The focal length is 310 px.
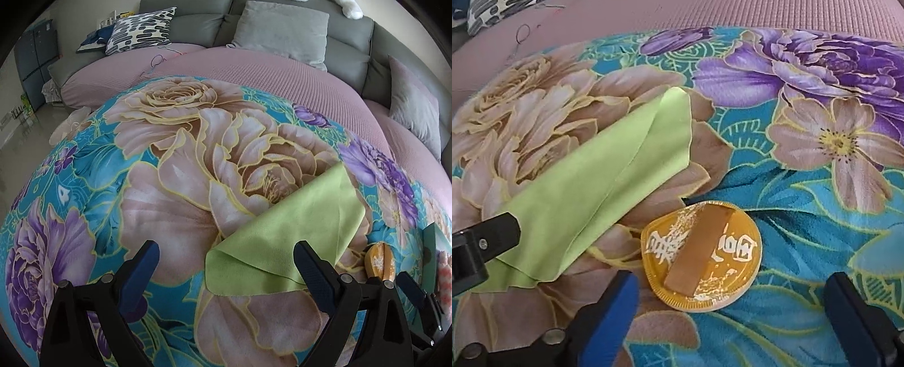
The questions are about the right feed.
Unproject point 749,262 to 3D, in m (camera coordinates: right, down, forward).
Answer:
(0.028, 0.031, 0.116)

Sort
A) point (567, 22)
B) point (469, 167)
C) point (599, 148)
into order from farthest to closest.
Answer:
point (567, 22) → point (469, 167) → point (599, 148)

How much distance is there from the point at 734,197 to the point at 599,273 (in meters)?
0.08

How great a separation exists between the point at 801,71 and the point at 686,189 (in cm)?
13.0

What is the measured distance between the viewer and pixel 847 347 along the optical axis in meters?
0.08

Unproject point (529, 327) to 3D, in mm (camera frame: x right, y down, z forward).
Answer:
(-83, 75, 142)

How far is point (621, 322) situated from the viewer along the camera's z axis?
100 millimetres

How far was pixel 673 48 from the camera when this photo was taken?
274mm

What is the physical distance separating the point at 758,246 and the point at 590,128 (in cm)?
16.3

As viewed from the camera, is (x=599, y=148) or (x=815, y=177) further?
(x=599, y=148)

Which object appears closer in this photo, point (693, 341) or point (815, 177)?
point (693, 341)

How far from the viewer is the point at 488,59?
0.66m

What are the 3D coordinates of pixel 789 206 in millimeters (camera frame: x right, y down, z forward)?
(53, 11, 141)

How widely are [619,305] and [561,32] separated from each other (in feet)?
1.67

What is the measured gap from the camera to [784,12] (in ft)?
0.97

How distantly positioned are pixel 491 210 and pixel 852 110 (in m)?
0.26

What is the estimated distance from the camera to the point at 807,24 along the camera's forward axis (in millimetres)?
274

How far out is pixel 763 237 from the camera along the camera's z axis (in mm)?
136

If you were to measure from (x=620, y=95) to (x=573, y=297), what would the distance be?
0.17m

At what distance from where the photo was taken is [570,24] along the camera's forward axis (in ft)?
1.57

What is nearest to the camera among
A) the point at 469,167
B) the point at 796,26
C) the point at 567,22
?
the point at 469,167

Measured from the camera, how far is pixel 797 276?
11.9 cm

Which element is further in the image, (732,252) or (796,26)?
(796,26)
